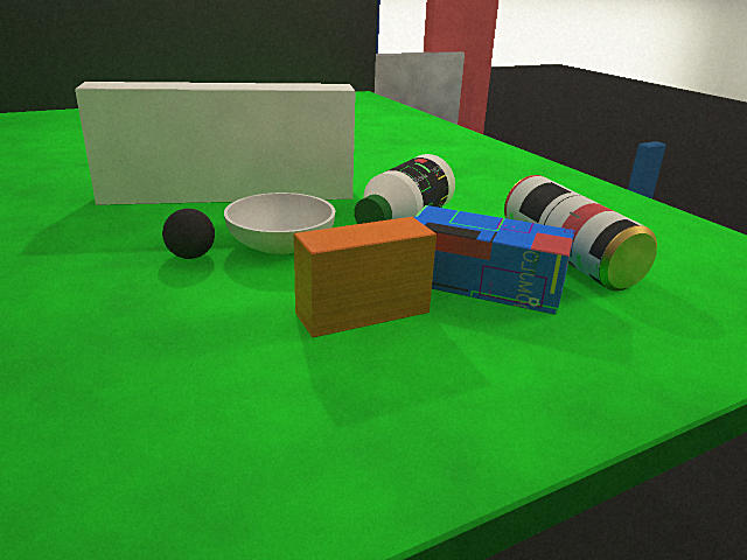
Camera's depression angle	27 deg
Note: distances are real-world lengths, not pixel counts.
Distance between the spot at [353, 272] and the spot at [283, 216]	18.1 cm
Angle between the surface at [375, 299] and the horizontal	90 deg
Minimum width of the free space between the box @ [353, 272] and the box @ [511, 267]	1.2 cm
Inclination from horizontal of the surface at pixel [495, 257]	90 deg
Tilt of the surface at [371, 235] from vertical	90 deg
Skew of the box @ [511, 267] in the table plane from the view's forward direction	70 deg
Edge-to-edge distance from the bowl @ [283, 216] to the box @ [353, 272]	6.7 cm
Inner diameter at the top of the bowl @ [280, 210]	8.5 cm
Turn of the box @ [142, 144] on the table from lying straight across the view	10 deg
